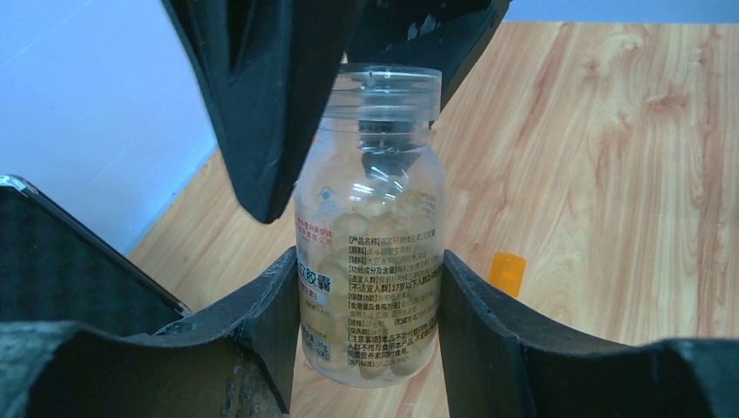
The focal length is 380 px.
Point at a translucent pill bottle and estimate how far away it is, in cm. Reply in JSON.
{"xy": [370, 189], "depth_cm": 10.1}
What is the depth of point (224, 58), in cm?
7.9
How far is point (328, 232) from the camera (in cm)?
10.5
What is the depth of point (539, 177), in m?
0.429
